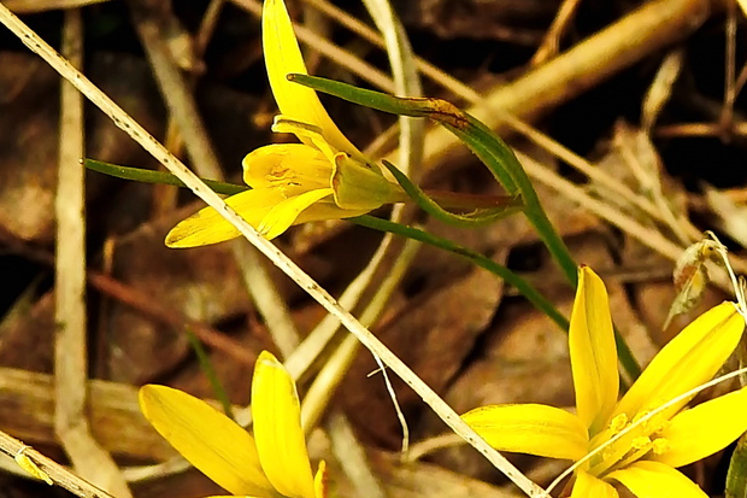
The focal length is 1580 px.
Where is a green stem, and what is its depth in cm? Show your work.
Position in the image: (471, 257)
Endpoints: (356, 216), (568, 320)
Apparent size = √((568 − 356)² + (320 − 216)²) = 236 px
True size ≈ 2.1 cm
Depth = focal length × true size / apparent size = 1580 × 2.1 / 236 = 14.1 cm
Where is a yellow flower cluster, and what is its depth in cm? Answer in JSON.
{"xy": [305, 494], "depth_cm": 12.5}
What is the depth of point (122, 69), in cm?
17.8
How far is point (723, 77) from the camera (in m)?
0.18
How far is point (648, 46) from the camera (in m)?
0.18
